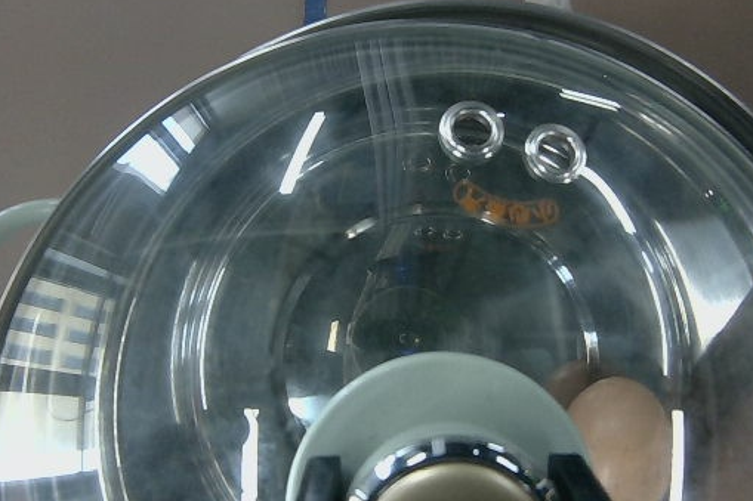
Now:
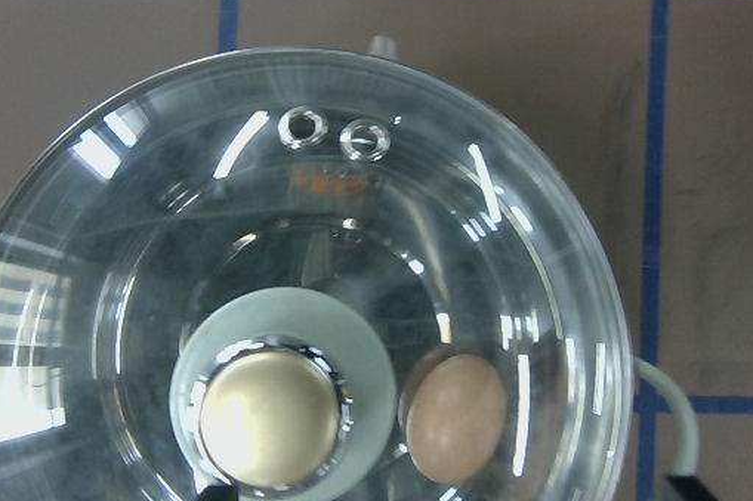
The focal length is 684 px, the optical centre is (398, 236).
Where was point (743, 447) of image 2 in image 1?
out of view
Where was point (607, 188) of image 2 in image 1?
out of view
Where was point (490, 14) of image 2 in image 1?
out of view
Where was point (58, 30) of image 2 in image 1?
out of view
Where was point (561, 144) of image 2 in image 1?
hidden
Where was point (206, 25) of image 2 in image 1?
out of view
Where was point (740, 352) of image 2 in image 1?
out of view
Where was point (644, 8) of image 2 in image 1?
out of view
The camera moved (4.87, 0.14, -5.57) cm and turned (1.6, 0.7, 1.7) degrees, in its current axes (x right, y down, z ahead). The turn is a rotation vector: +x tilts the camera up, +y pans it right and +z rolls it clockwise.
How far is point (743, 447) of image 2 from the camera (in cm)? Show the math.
In image 1: out of view, so can't triangulate
Depth by eye ≈ 37.6 cm
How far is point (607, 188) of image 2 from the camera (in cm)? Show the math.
In image 1: out of view, so can't triangulate
Depth by eye ≈ 37.7 cm
